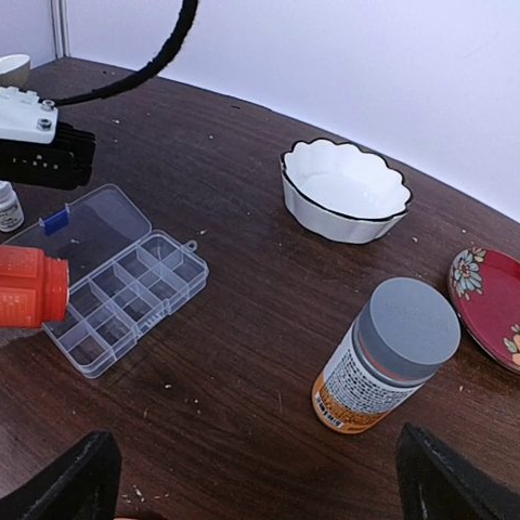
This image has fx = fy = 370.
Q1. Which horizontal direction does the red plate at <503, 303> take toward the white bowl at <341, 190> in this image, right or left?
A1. left

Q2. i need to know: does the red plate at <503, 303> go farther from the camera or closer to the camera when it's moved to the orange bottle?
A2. closer

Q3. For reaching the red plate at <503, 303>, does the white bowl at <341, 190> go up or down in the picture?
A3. down

